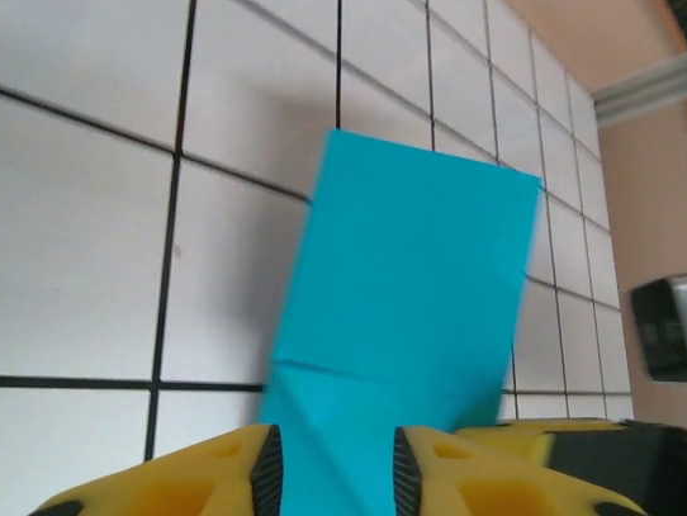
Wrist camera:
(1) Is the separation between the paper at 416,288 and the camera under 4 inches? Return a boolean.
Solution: False
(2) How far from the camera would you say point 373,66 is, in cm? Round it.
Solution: Its depth is about 34 centimetres.
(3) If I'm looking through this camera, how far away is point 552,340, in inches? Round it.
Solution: Point 552,340 sits about 18 inches away.
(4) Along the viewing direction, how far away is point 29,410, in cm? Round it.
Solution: Maybe 16 centimetres.
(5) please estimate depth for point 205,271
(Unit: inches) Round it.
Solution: About 9 inches from the camera.
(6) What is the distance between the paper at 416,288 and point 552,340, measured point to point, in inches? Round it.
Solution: The distance is about 12 inches.
